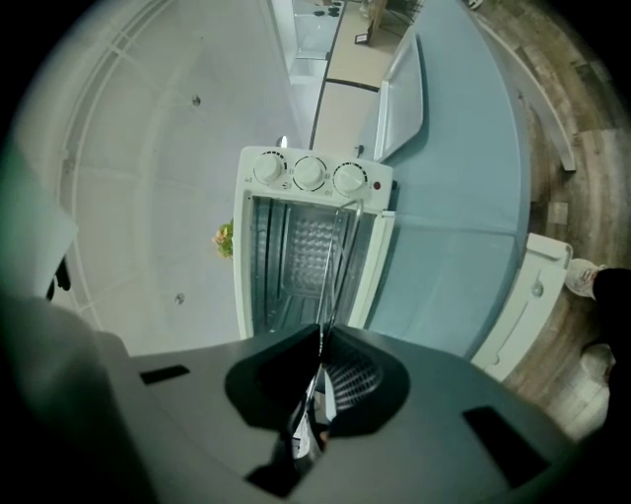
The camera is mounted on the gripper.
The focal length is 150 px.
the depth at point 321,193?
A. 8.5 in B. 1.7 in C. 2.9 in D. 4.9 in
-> A
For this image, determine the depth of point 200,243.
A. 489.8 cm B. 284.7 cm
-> B
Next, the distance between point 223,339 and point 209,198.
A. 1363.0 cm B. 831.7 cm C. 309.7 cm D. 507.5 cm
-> C
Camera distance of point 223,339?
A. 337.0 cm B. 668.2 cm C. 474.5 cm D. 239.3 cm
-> D
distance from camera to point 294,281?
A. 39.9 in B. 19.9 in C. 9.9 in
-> B
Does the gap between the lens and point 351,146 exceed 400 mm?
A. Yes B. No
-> A
